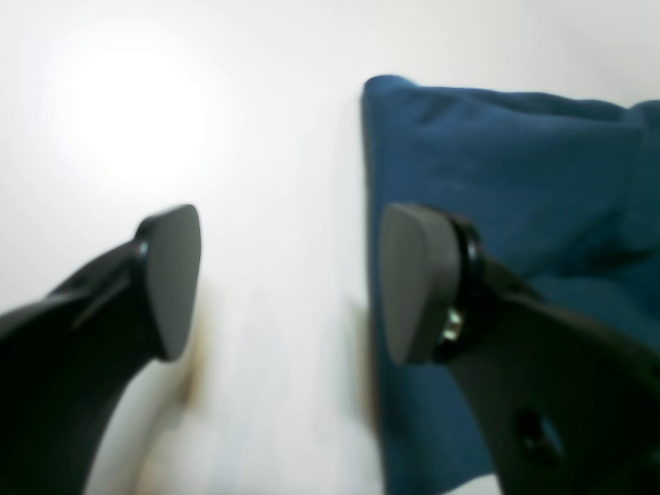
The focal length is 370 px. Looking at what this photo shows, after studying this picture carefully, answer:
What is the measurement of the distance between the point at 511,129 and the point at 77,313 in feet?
0.619

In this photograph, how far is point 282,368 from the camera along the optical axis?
0.499 feet

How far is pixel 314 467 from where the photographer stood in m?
0.151

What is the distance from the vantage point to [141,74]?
145 millimetres

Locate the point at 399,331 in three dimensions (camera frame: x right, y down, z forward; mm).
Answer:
(17, 21, 96)

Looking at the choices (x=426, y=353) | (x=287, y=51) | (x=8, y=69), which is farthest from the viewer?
(x=287, y=51)

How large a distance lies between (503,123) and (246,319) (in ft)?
0.483

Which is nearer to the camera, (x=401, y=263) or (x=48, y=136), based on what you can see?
(x=401, y=263)

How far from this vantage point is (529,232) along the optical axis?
0.580 ft

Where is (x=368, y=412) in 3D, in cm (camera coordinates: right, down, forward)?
(1.6, 7.2, 16.3)

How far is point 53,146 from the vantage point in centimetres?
13.1

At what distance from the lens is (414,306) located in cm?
8.7

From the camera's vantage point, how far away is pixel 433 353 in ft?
0.293

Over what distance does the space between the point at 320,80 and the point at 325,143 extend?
30 mm

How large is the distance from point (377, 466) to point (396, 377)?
4.0cm

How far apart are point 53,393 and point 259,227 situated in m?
0.104

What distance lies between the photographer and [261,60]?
16.5 centimetres

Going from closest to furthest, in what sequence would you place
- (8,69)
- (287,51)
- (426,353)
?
(426,353) < (8,69) < (287,51)

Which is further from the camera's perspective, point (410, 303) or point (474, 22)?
point (474, 22)

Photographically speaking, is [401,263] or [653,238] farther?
[653,238]

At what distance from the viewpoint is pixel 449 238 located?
3.19 inches

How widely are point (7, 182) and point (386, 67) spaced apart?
0.561ft

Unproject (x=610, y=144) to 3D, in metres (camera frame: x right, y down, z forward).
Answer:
(0.139, -0.051, 0.199)
